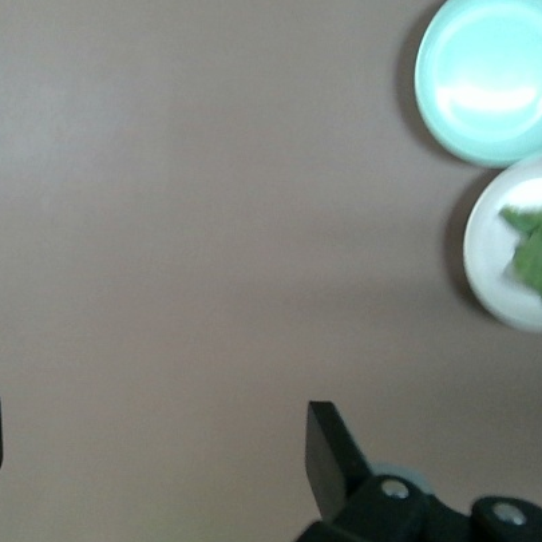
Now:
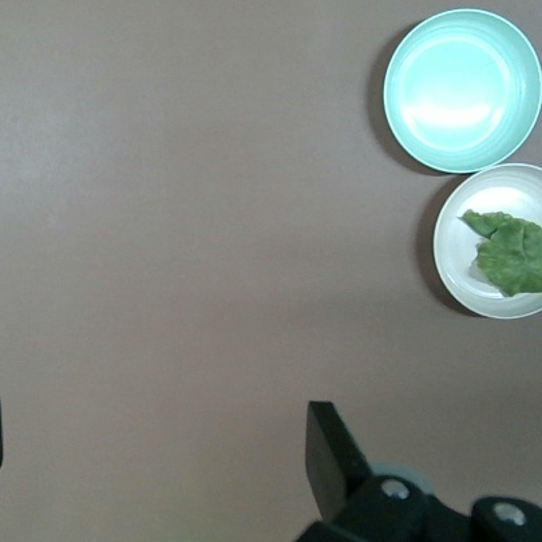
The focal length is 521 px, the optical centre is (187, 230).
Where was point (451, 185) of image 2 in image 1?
[488, 177]
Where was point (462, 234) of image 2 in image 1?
[498, 232]
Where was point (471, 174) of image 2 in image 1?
[512, 163]
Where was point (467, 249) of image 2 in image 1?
[503, 248]
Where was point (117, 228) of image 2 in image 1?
[115, 213]
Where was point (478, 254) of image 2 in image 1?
[515, 254]
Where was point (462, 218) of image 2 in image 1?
[499, 214]
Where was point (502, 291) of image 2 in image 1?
[541, 294]
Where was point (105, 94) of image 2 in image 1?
[104, 66]
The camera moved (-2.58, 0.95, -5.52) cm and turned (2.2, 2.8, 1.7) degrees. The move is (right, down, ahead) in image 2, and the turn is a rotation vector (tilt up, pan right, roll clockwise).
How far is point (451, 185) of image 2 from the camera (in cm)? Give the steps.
Same point in image 1: (488, 177)
Lens distortion: small
With the camera's turn undone = (488, 177) rotated by (-2.2, -2.8, -1.7) degrees = (453, 190)
Shift in y = 190 − 185 = 5 px, too small to triangulate
Depth by eye ≈ 66.7 cm
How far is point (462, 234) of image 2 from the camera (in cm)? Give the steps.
Same point in image 1: (498, 232)
Lens distortion: small
With the camera's turn undone = (498, 232) rotated by (-2.2, -2.8, -1.7) degrees = (465, 243)
Shift in y = 243 − 234 = 9 px, too small to triangulate
Depth by eye ≈ 66.3 cm
